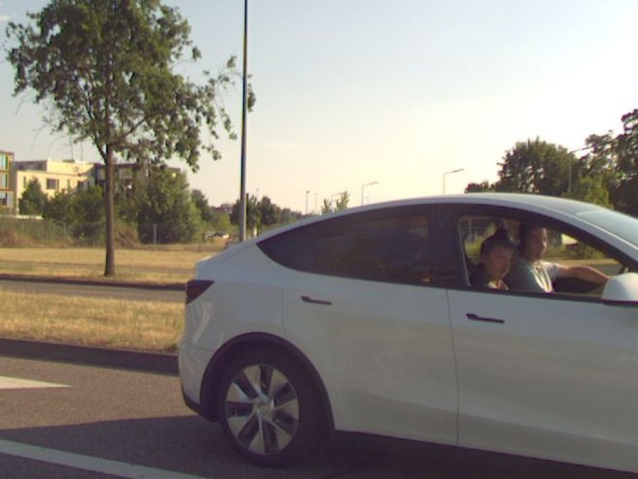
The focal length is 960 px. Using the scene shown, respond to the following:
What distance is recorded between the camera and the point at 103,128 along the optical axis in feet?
97.2

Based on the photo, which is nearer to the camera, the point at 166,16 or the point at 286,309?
the point at 286,309

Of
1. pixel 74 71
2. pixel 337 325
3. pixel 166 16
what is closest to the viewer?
pixel 337 325

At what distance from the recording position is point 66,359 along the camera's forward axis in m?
9.64

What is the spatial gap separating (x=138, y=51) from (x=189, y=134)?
149 inches

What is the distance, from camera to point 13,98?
30.2 meters

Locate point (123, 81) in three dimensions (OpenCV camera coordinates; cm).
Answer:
(-659, -514, 3172)

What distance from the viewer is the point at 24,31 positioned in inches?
1084

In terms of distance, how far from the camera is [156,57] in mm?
29868

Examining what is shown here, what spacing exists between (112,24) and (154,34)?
1.37 metres

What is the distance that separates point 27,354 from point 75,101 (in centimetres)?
2311

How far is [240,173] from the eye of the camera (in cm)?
2754

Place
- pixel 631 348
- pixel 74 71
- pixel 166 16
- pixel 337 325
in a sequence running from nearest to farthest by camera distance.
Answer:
pixel 631 348
pixel 337 325
pixel 166 16
pixel 74 71

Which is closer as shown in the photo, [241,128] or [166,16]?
[241,128]

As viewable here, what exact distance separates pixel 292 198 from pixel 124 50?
23.8 meters

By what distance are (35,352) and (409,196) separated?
5.91 metres

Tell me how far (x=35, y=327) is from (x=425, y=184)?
6.52 m

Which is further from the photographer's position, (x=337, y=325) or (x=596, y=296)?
(x=337, y=325)

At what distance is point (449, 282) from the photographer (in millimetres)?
5223

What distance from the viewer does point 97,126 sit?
29591mm

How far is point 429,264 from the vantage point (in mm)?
5750

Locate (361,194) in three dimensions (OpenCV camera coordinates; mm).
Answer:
(241, -258, 5682)

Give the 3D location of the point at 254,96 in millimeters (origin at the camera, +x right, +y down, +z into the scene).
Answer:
(-2050, -4358, 29942)
